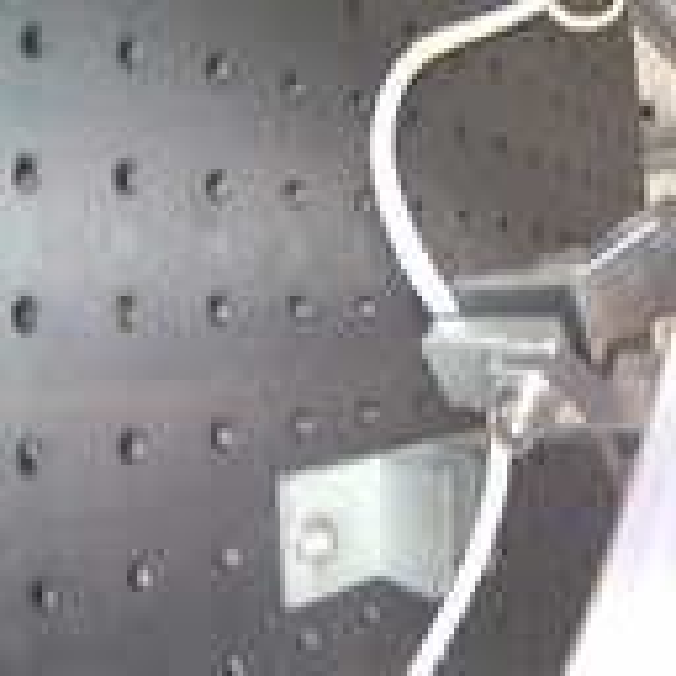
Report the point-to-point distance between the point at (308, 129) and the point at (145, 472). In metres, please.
0.085
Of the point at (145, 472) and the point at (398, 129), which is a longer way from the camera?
point at (398, 129)
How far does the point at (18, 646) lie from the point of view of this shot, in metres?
0.110
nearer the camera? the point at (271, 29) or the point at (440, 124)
point at (271, 29)
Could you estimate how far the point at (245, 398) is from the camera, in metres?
0.146
